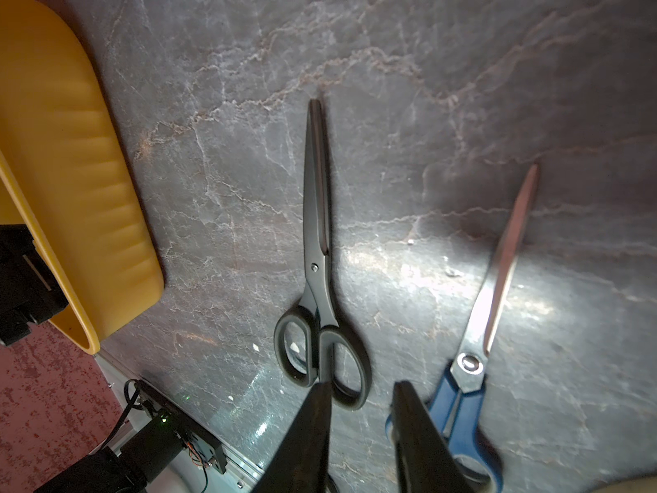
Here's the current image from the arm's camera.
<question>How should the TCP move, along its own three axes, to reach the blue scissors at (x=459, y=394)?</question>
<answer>0.050 m to the right; 0.037 m down; 0.030 m forward</answer>
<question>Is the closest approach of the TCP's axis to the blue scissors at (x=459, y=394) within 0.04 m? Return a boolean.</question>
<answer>False</answer>
